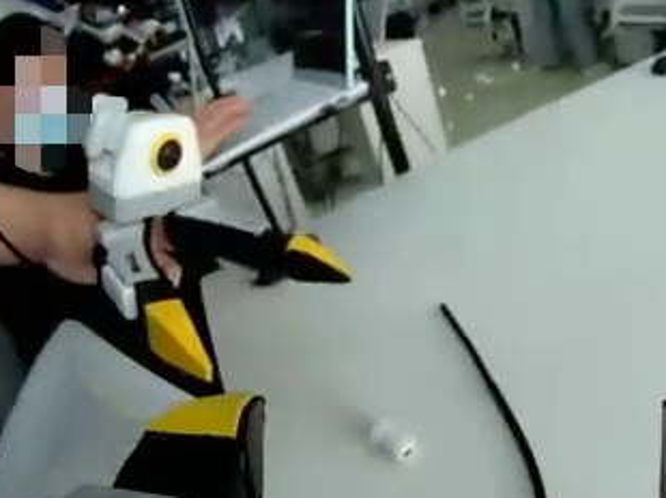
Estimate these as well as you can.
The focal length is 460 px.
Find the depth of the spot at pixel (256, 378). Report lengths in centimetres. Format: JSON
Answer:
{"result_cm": 41.9}
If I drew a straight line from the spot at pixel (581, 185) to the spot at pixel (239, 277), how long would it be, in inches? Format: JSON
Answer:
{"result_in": 17.6}
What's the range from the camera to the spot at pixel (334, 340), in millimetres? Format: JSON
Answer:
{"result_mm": 427}
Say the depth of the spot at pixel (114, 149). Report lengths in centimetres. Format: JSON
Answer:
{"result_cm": 26.5}
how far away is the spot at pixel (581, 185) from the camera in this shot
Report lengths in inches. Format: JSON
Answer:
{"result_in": 19.0}
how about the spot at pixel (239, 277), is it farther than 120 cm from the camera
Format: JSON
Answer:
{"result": false}
